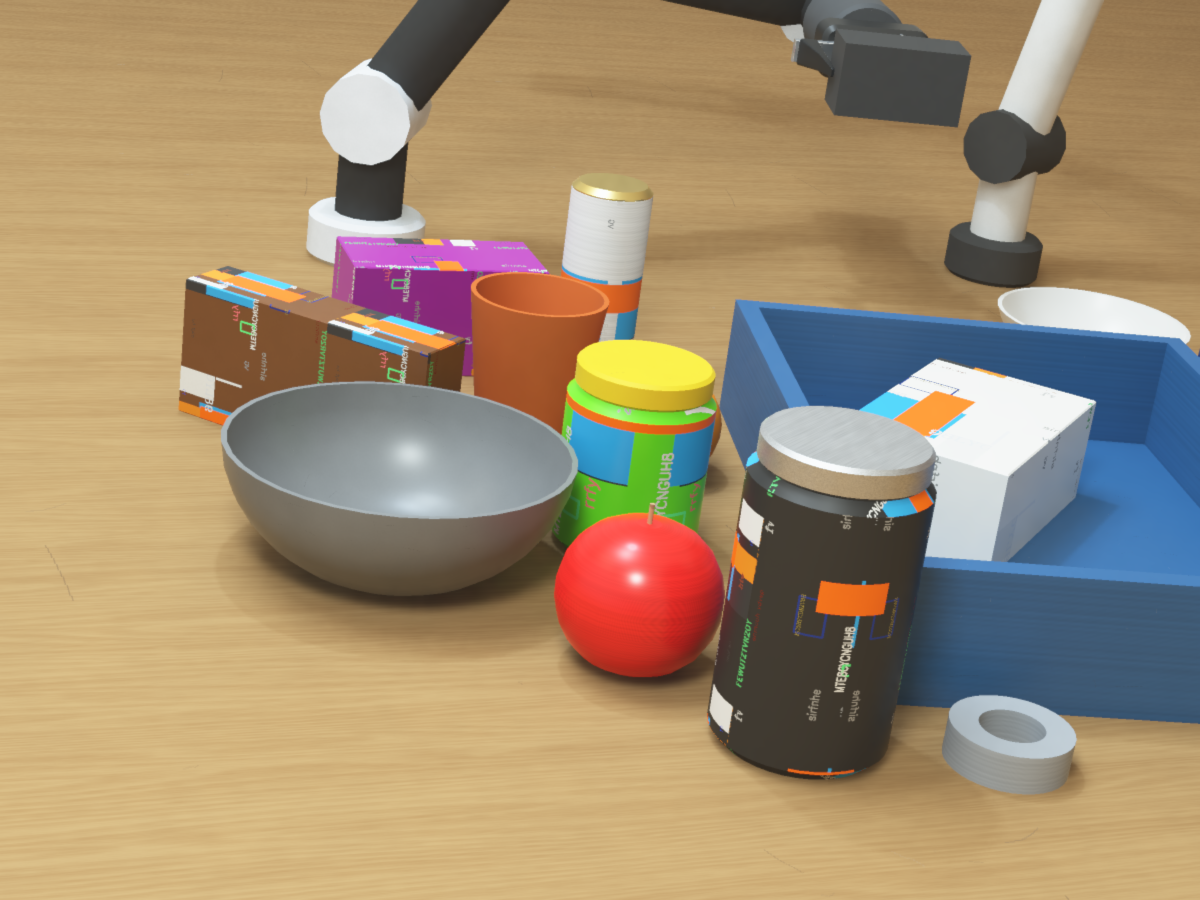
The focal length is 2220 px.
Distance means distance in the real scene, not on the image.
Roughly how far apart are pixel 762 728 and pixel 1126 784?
0.182m

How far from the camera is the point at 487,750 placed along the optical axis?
1000 millimetres

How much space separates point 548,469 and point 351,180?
0.505 m

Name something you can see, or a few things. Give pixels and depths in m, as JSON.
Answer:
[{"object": "jar", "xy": [637, 434], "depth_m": 1.167}]

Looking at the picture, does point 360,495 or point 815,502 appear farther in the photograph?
point 360,495

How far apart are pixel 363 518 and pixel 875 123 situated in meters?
1.368

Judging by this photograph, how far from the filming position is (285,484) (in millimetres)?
1193

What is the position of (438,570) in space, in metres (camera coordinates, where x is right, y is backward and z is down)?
(-0.079, -1.090, 0.059)

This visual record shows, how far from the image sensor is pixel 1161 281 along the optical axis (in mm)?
1879

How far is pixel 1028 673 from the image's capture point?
1.092m

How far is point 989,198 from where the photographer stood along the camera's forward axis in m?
1.793

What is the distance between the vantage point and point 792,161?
2.116 metres

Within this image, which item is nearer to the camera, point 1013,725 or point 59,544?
point 1013,725

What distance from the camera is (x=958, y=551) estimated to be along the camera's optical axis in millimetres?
1241

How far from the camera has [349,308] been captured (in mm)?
1289

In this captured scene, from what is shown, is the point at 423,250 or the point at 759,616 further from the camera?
the point at 423,250

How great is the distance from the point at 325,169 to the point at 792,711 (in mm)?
1010

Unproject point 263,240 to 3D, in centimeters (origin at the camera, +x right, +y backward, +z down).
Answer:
(-25.4, -167.4, -15.8)
